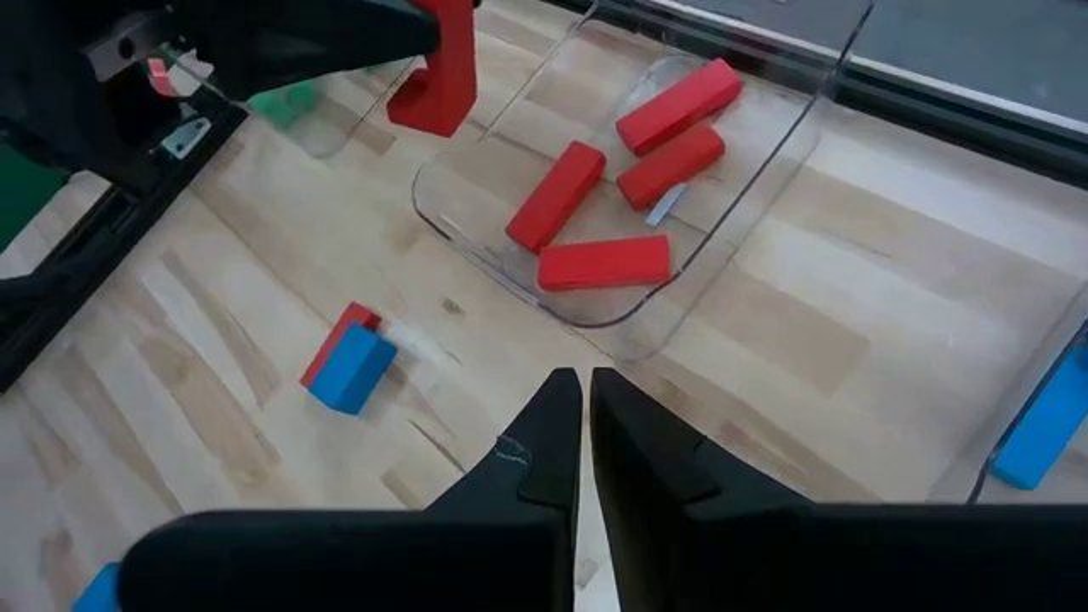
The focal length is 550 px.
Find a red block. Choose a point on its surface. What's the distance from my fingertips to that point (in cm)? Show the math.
Where the fingertips would meet: at (594, 396), depth ≈ 10.9 cm
Red block: at (708, 87), depth ≈ 40.0 cm
Forward = object depth − fingertip depth = 40.0 − 10.9 = 29.1 cm
Right of the fingertips ≈ 11.1 cm
Down from the fingertips ≈ -17.4 cm
Distance = √(forward² + right² + down²) = √(29.1² + 11.1² + (-17.4)²) = 35.7 cm
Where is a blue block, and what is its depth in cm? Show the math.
Pixel: (361, 357)
Edge pixels: (329, 407), (375, 335)
Span in the image = √((375 − 329)² + (407 − 335)²) = 85 px
Actual span ≈ 6.0 cm
Distance from the camera = focal length × actual span / span in the image = 550 × 6.0 / 85 = 38.8 cm
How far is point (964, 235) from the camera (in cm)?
32.7
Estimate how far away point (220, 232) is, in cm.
54.4
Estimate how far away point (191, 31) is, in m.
0.182
